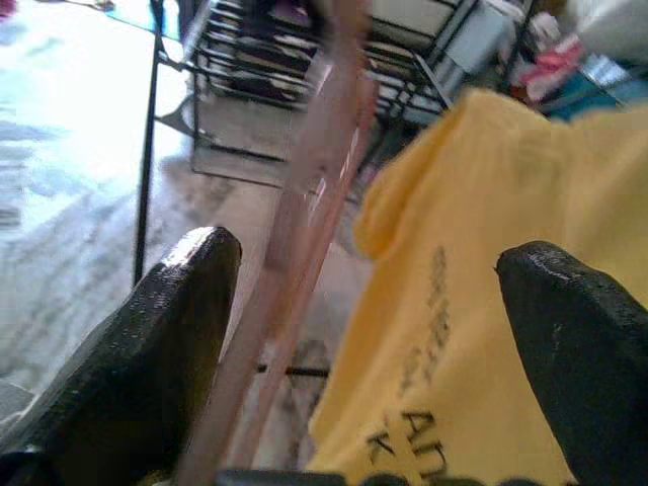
What's the depth of the spot at pixel x=112, y=222 in this frame? I need it in inches. Round it. Reply in plain English.
The camera sees the spot at pixel x=112, y=222 at a depth of 42 inches.
How far apart, point to point, are the spot at pixel x=100, y=327 and the spot at pixel x=575, y=321? I need it in inches. Round it. Reply in plain English.
The distance of the spot at pixel x=100, y=327 from the spot at pixel x=575, y=321 is about 3 inches.
Let me know the depth of the spot at pixel x=531, y=365. I need it in inches. Round it. Reply in plain English.
The depth at the spot at pixel x=531, y=365 is 3 inches.
which of the spot at pixel x=27, y=339 and the spot at pixel x=575, y=321 does the camera see from farther away
Reply in plain English.
As for the spot at pixel x=27, y=339 and the spot at pixel x=575, y=321, the farther away is the spot at pixel x=27, y=339.
Say whether the spot at pixel x=100, y=327 is located less than 1 inch from the camera that shot this. Write 1 for yes and 0 for no.
0
